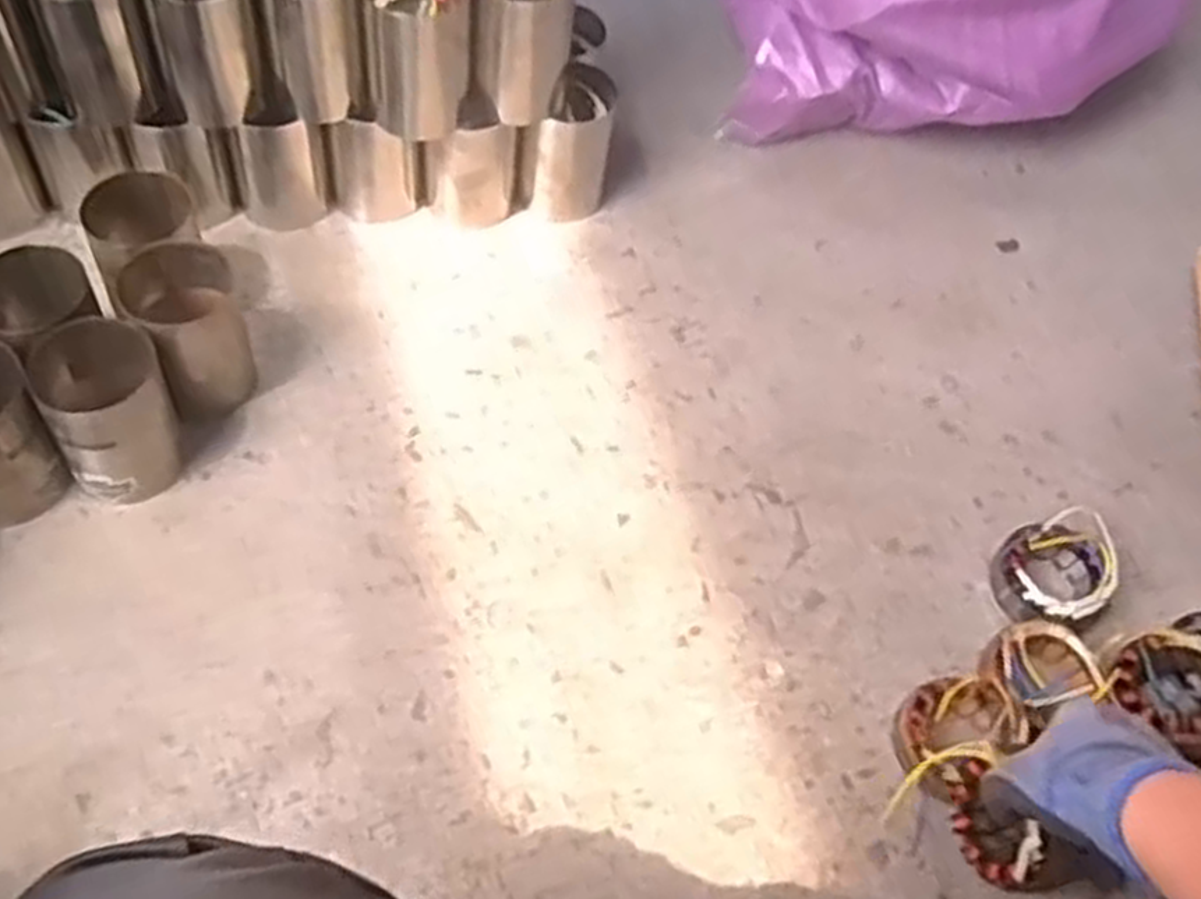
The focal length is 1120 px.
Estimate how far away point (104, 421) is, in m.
0.841
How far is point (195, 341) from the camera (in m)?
0.888
